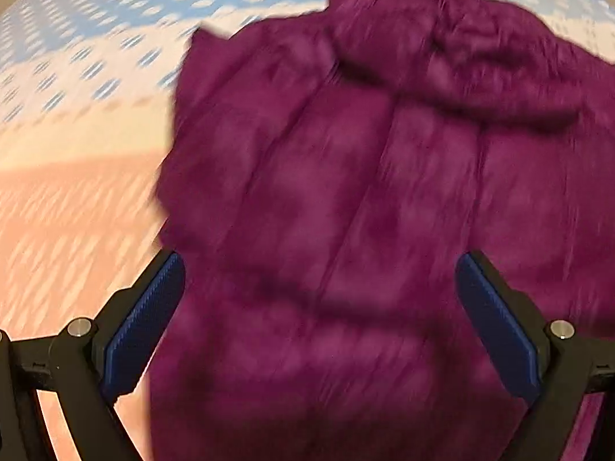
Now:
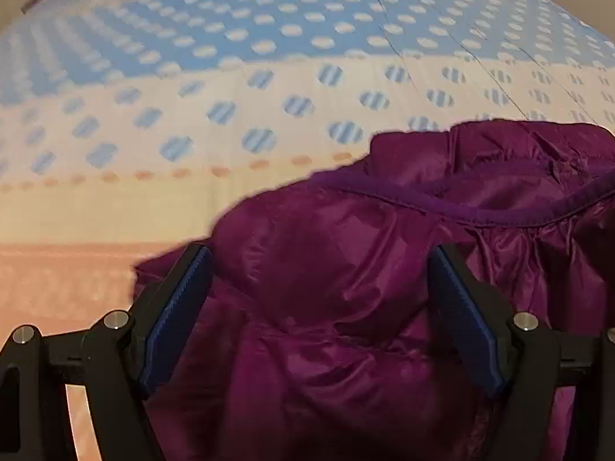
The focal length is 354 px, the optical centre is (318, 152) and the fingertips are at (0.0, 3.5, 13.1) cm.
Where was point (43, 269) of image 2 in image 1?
[49, 183]
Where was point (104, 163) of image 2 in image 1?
[108, 95]
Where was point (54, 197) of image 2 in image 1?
[61, 127]
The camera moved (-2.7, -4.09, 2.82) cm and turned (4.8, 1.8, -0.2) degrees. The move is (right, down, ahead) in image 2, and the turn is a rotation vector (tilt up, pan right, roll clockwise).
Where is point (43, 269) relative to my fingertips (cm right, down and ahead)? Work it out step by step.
Same point in image 1: (49, 183)
Lens distortion: too large to triangulate
Depth ≈ 18.5 cm
Right of the camera ≈ -19.6 cm
Down from the camera ≈ 8.3 cm
Offset = (right, down, depth) - fingertips = (-19.6, 8.3, 18.5) - (0.0, 3.5, 13.1) = (-19.6, 4.8, 5.4) cm
If I closed now, would that point be between the fingertips? no
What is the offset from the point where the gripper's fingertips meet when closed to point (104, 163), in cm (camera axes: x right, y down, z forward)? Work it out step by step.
Same point in image 1: (108, 95)
Lens distortion: too large to triangulate
Depth ≈ 26.4 cm
Right of the camera ≈ -18.4 cm
Down from the camera ≈ 0.9 cm
Offset = (right, down, depth) - fingertips = (-18.4, 0.9, 26.4) - (0.0, 3.5, 13.1) = (-18.4, -2.6, 13.3) cm
If I closed now, would that point be between the fingertips? no
